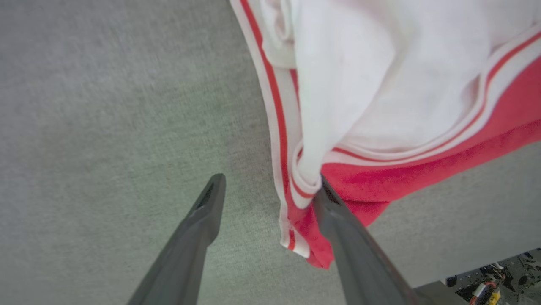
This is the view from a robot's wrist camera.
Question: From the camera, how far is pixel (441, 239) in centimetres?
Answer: 14.7

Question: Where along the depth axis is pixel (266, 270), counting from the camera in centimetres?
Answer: 14.7

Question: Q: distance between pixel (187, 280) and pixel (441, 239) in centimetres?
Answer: 17.7

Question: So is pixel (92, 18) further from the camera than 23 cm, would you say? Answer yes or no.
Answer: No

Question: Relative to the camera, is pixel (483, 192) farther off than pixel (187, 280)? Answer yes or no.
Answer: Yes

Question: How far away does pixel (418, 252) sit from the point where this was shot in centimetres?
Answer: 14.9

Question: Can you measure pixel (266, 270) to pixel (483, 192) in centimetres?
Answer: 16.2

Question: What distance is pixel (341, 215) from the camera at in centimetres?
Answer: 7.4

